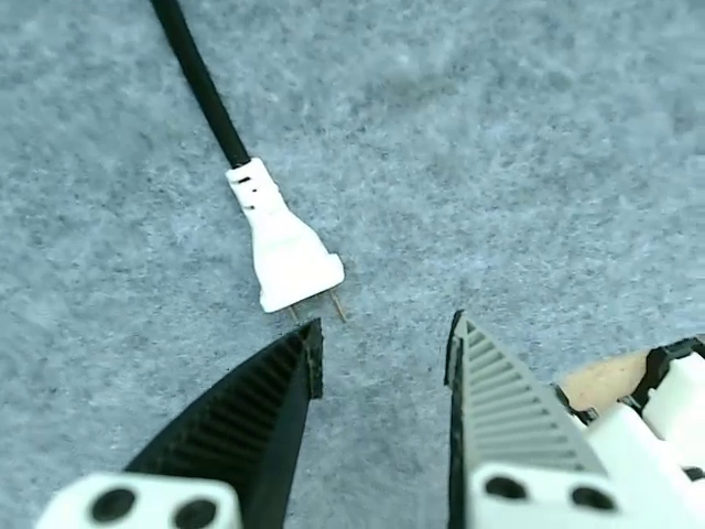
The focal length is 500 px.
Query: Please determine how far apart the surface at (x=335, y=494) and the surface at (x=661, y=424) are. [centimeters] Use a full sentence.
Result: A straight line from the surface at (x=335, y=494) to the surface at (x=661, y=424) would be 12.5 cm long.
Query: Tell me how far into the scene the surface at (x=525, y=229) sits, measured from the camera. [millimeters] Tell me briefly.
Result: The surface at (x=525, y=229) sits 149 mm from the camera.
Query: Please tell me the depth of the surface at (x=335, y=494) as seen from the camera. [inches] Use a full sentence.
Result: The camera is separated from the surface at (x=335, y=494) by 7.7 in.
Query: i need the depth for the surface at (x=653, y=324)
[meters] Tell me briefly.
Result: The surface at (x=653, y=324) sits 0.174 m from the camera.
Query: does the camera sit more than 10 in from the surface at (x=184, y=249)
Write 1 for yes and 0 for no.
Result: 0
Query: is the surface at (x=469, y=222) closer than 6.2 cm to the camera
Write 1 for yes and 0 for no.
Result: 0
